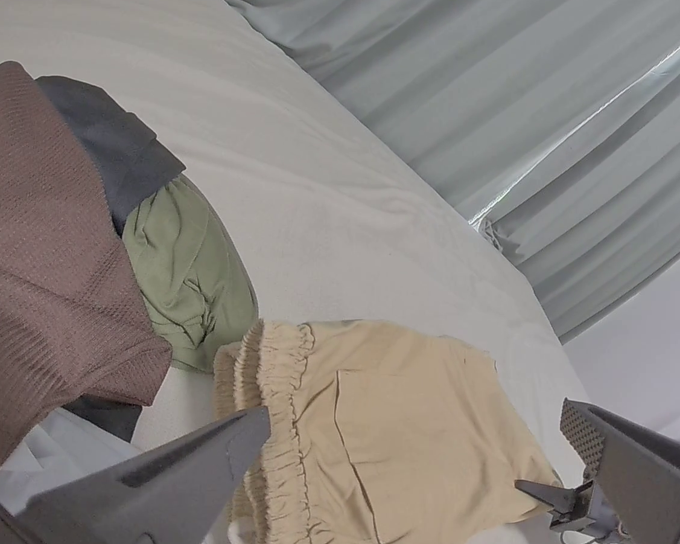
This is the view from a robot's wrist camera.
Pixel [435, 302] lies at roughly 51 centimetres from the camera.
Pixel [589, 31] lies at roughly 69 centimetres from the camera.
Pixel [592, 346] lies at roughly 167 centimetres from the camera.
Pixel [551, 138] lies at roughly 99 centimetres from the camera.
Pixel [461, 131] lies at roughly 104 centimetres from the camera.
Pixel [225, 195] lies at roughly 32 centimetres from the camera.
